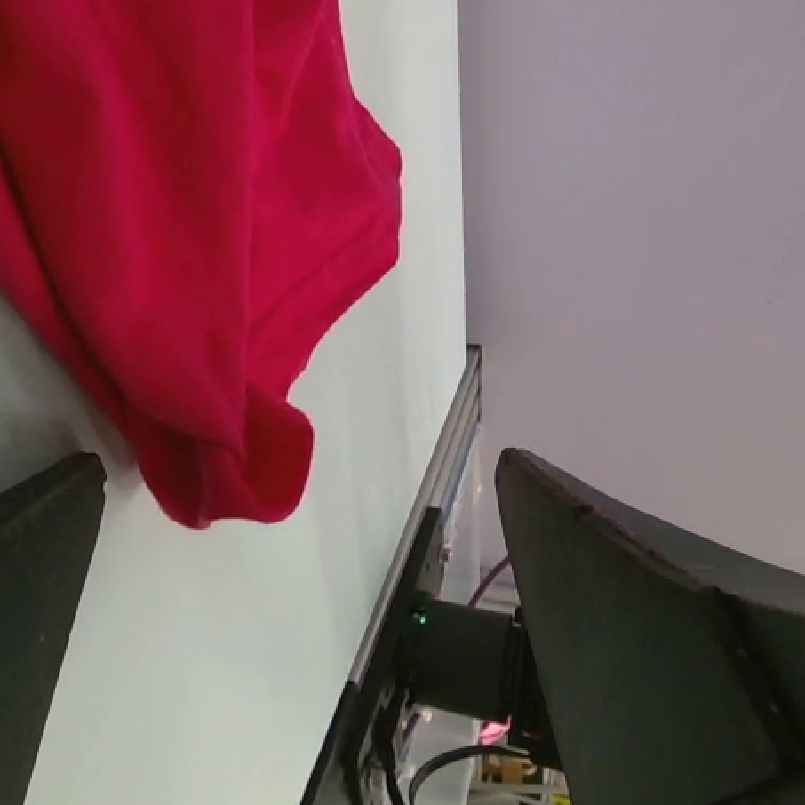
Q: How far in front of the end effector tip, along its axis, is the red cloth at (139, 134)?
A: 0.040 m ahead.
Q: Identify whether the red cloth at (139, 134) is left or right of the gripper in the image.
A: My answer: left.
